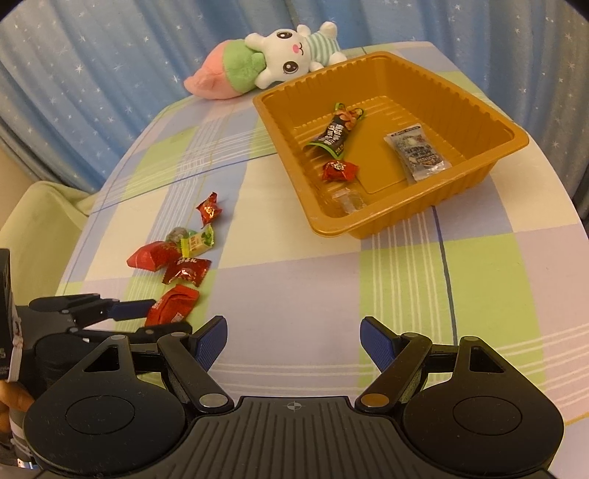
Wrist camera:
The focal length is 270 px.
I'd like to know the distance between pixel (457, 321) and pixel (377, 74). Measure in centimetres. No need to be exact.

Roughly 35 centimetres.

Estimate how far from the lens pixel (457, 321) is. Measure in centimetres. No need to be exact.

Approximately 18 centimetres.

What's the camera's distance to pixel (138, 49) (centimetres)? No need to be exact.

Its depth is about 57 centimetres.

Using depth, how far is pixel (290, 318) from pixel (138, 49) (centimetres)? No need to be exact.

~90 centimetres

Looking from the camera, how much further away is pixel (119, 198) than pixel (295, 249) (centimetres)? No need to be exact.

Close to 21 centimetres.

